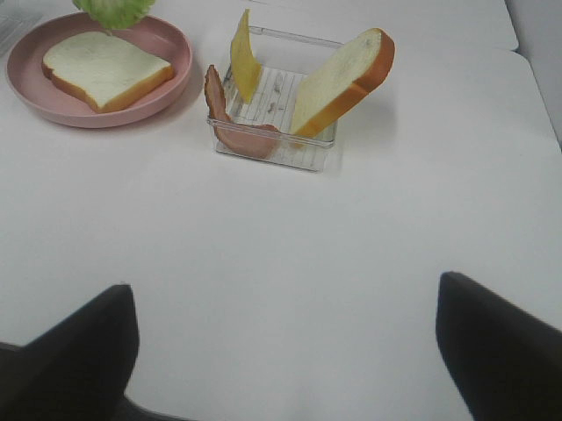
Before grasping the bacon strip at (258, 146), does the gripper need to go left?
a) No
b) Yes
b)
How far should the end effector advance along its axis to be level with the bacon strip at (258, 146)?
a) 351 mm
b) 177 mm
a)
